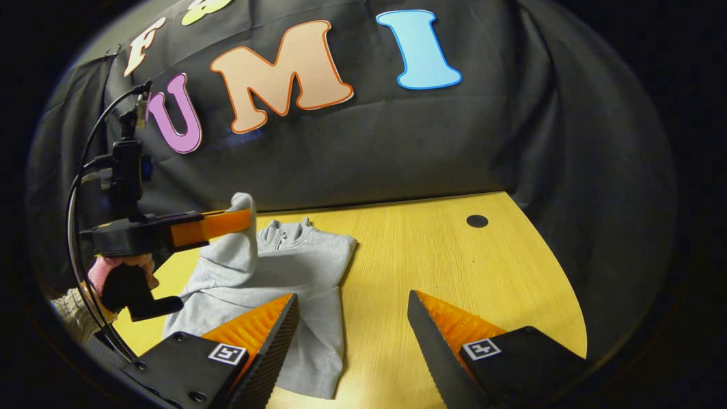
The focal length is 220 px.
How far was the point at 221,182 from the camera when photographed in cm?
67.7

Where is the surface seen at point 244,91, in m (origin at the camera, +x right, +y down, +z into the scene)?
(-0.344, -0.378, 0.495)

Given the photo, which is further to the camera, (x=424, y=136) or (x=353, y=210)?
(x=353, y=210)

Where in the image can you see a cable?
[81, 179]

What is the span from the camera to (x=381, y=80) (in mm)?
496

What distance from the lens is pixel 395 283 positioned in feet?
1.263

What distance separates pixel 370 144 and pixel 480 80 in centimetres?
39.4

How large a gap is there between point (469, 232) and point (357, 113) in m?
0.456

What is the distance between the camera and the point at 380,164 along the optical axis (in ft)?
2.006

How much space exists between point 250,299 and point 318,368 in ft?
0.706

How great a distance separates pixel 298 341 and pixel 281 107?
2.098 feet

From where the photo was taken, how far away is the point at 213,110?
1.698 feet

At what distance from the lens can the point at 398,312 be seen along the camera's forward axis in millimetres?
322

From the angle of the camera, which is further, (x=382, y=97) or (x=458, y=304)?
(x=382, y=97)

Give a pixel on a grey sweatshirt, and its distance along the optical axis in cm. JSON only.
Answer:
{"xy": [296, 275], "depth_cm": 43.5}

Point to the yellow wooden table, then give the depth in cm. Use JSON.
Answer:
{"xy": [460, 268], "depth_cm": 40.2}

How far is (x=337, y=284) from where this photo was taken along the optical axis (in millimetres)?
403

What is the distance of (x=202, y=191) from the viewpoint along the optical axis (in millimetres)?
694

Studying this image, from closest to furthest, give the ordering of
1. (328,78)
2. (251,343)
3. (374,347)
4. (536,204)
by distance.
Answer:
1. (251,343)
2. (374,347)
3. (328,78)
4. (536,204)

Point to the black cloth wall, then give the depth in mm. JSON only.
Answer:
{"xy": [392, 138], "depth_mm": 572}

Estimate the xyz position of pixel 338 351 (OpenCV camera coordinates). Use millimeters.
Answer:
(-33, 247, 255)
